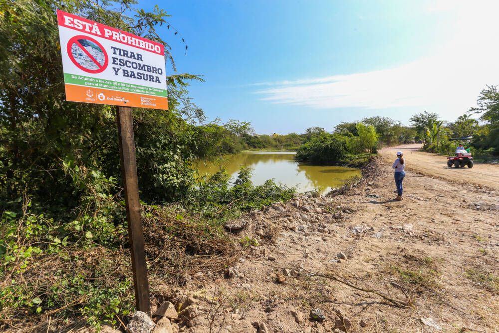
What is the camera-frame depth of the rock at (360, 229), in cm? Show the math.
Edge pixels: (351, 230), (369, 228)
Physical size parallel to the image plane ≈ 35.4 cm
Size in pixels = √((369 − 351)² + (230 − 228)²) = 18 px
Focal length ≈ 240 px
Depth = focal length × physical size ÷ size in pixels = 240 × 35.4 ÷ 18 = 472.0 cm
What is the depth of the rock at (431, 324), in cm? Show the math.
Edge pixels: (420, 319), (441, 328)
Physical size parallel to the image plane ≈ 20.4 cm
Size in pixels = √((441 − 420)² + (328 − 319)²) = 23 px
Depth = focal length × physical size ÷ size in pixels = 240 × 20.4 ÷ 23 = 212.9 cm
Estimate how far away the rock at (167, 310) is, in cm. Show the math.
Edge pixels: (154, 313), (177, 313)
Physical size parallel to the image plane ≈ 22.1 cm
Size in pixels = 177 − 154 = 23 px
Depth = focal length × physical size ÷ size in pixels = 240 × 22.1 ÷ 23 = 230.6 cm
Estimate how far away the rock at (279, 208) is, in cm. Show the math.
Edge pixels: (272, 204), (284, 212)
Physical size parallel to the image plane ≈ 32.1 cm
Size in pixels = √((284 − 272)² + (212 − 204)²) = 14 px
Depth = focal length × physical size ÷ size in pixels = 240 × 32.1 ÷ 14 = 550.3 cm
